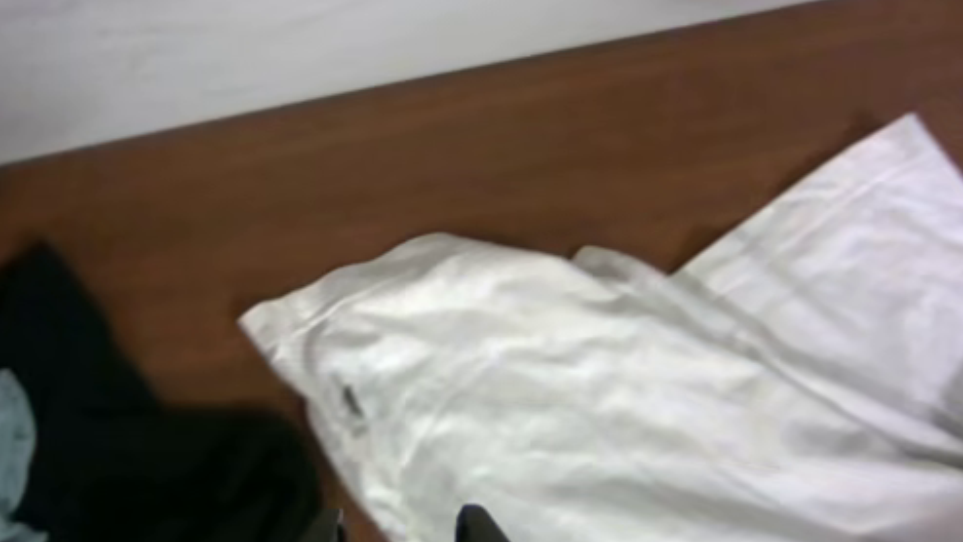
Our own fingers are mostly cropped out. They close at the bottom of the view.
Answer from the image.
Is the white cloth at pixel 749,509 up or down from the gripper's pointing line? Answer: Go down.
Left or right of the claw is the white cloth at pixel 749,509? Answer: I'm going with right.
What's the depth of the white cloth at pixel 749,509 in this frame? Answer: Estimated at 326 millimeters.
